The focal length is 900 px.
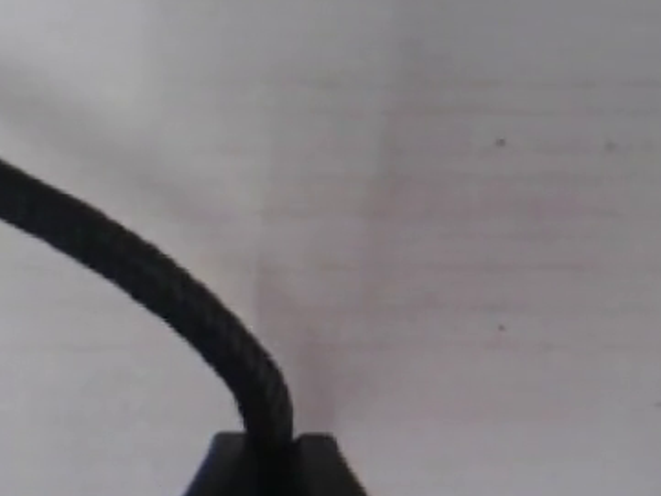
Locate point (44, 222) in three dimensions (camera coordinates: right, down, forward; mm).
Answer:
(-34, -3, 106)

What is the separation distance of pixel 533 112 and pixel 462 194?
0.015 metres

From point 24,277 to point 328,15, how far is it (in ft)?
0.186

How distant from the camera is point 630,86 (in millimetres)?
132

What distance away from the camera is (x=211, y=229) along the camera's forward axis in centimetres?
13.0

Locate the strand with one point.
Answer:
(30, 202)

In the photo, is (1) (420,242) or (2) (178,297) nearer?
(2) (178,297)

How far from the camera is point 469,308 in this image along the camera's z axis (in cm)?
13.9

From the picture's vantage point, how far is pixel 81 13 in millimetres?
119

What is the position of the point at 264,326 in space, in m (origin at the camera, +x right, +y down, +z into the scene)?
(-0.010, 0.012, 0.136)

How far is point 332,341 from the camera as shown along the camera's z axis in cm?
13.8

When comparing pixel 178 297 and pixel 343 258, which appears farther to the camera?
pixel 343 258

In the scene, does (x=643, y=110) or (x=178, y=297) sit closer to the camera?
(x=178, y=297)

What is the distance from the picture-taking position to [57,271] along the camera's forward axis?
0.421 feet

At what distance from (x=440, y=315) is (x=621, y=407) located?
1.35 inches

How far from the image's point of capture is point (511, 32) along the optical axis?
0.418ft

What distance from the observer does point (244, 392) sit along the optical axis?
4.50 inches

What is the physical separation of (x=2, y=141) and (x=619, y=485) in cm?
11.2
